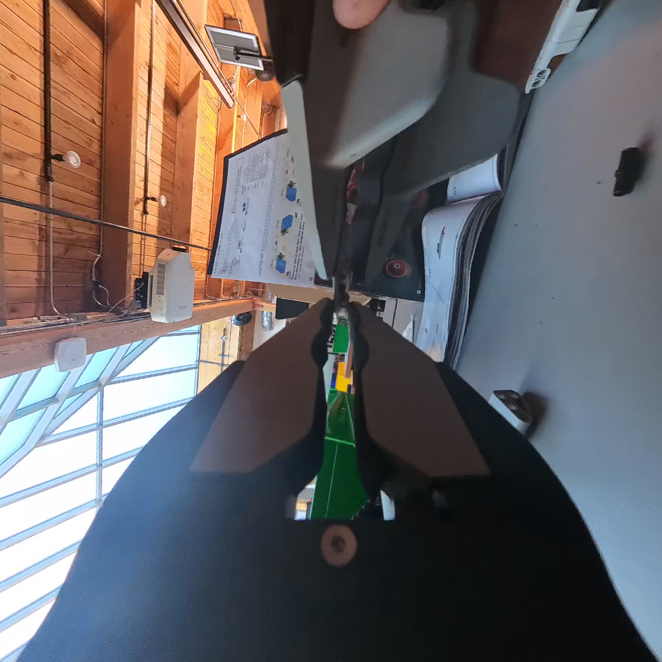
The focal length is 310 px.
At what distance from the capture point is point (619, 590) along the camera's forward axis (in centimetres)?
9.4

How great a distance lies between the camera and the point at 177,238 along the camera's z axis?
457.8cm

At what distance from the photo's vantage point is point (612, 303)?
11.2 centimetres

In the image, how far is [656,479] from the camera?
0.288 ft

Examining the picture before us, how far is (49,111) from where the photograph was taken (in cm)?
256.5

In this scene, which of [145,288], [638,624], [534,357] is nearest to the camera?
[638,624]

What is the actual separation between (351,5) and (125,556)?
13.5 centimetres

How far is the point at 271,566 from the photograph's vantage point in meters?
0.048

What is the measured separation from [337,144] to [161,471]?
0.103 m

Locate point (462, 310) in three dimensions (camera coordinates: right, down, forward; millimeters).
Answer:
(106, -17, 243)

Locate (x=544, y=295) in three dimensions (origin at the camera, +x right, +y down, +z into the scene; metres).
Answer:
(0.109, -0.018, 0.152)

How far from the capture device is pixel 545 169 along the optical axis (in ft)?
0.548

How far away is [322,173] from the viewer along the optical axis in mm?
105

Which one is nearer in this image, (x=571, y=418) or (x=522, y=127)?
(x=571, y=418)

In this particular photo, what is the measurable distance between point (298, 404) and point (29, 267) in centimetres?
362.9

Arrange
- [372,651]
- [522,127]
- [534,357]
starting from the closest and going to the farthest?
[372,651]
[534,357]
[522,127]

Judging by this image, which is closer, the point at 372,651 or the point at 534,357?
the point at 372,651

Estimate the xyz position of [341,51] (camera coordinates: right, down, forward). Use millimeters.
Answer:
(3, -83, 91)

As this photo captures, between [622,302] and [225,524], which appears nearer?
[225,524]

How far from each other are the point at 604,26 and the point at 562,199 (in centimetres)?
7.7

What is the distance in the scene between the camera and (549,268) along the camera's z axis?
0.151 m

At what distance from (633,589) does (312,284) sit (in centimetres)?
49.4

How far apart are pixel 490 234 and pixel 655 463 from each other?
17.7cm
